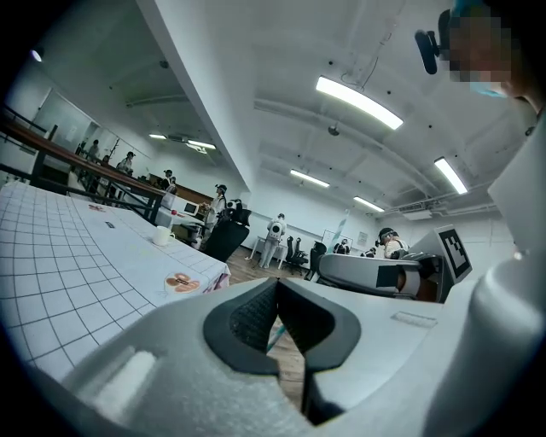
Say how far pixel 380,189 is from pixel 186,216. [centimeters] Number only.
524.6
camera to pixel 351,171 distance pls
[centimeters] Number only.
329.4
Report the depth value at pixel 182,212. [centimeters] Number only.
195.7
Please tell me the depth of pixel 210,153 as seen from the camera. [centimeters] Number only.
444.7
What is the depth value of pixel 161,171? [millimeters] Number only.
4703
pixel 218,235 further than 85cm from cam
Yes.
